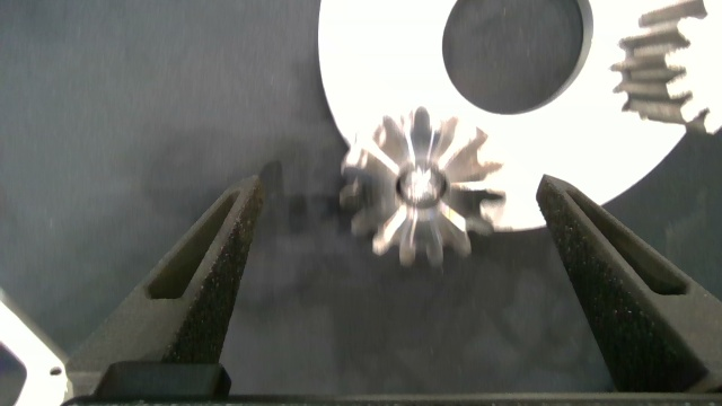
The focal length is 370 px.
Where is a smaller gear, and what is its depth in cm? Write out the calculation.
Location: (420, 193)
Edges: (344, 158), (483, 211)
Size in pixels = sqrt((483 - 344)^2 + (211 - 158)^2) = 149 px
Real size ≈ 4.5 cm
Distance = focal length * real size / size in pixels = 370 * 4.5 / 149 = 11.2 cm
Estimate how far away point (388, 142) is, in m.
0.112
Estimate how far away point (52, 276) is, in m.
0.179
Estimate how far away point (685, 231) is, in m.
0.146
